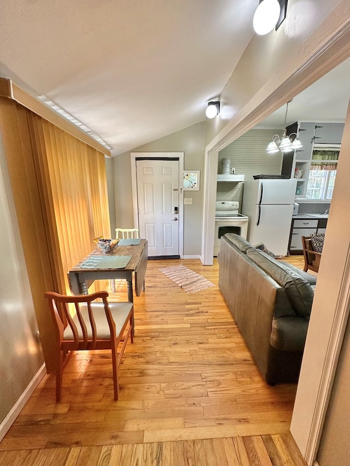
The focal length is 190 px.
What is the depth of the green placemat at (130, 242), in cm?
256.6
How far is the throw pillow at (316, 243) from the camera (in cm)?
292.6
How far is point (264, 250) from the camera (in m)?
2.358
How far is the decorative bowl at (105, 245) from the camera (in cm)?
220.3
